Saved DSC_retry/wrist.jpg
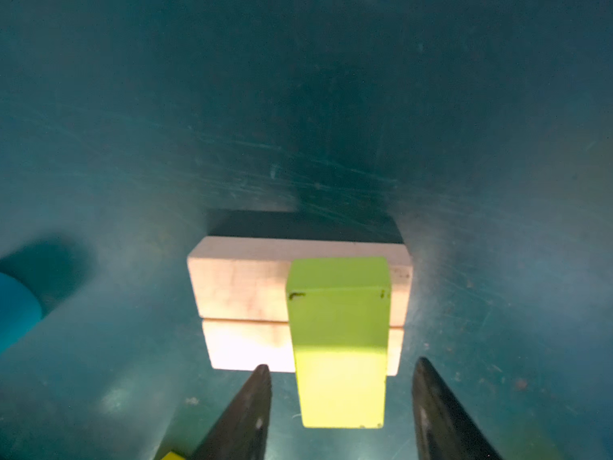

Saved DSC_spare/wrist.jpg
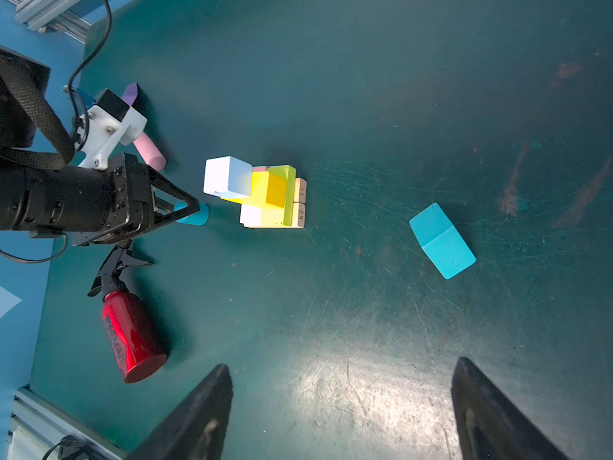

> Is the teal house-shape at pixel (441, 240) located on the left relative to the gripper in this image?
No
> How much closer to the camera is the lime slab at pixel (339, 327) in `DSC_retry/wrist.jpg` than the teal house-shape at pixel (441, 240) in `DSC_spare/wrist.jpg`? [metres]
0.137
